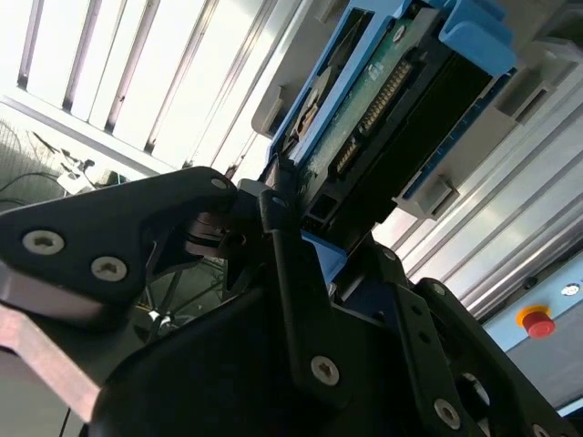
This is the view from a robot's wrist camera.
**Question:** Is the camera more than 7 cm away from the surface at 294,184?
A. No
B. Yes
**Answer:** B

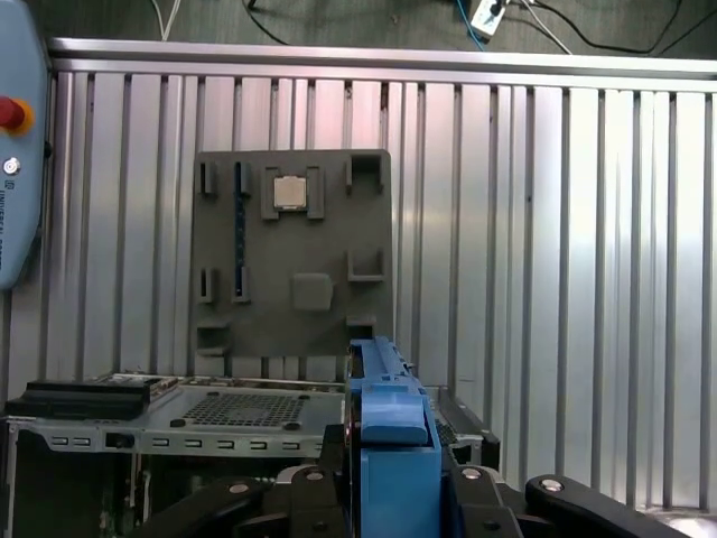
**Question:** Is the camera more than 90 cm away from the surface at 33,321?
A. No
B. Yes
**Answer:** A

